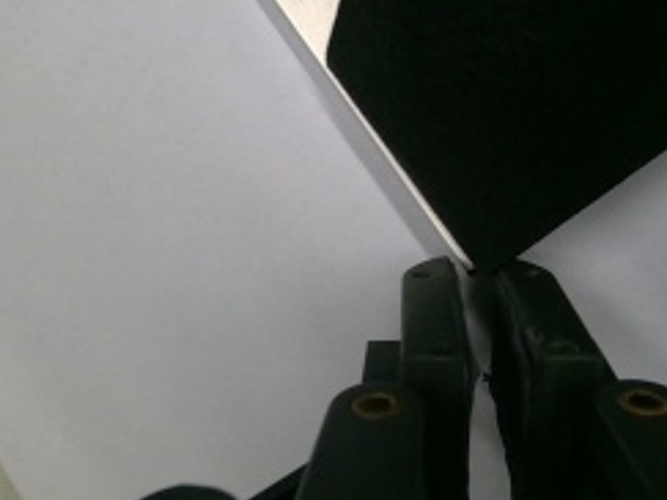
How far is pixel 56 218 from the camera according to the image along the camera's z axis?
132mm

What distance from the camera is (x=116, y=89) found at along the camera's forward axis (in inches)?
5.03

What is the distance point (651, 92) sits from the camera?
9.4cm

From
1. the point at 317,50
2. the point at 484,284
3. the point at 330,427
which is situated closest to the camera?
the point at 330,427

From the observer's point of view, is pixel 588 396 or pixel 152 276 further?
pixel 152 276

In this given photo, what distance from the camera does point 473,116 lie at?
0.102 m

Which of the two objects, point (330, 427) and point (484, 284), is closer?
point (330, 427)

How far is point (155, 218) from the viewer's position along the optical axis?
0.413 feet

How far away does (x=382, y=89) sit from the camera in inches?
4.18

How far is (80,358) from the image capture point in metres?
0.131

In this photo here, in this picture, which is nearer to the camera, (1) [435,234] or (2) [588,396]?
(2) [588,396]

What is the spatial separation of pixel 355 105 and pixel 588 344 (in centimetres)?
6.2

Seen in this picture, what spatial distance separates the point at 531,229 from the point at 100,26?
0.311ft

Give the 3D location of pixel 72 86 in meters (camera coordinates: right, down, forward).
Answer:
(-0.052, -0.033, 0.130)

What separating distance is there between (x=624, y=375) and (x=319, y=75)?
80 mm

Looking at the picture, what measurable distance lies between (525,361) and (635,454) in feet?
0.061

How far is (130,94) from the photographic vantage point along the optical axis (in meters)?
0.127

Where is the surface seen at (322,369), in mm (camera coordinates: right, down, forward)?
(-2, 23, 117)

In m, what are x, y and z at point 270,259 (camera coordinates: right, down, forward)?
(-0.012, 0.002, 0.120)

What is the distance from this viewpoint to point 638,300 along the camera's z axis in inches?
4.00

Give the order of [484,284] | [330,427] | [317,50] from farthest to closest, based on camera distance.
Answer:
[317,50], [484,284], [330,427]
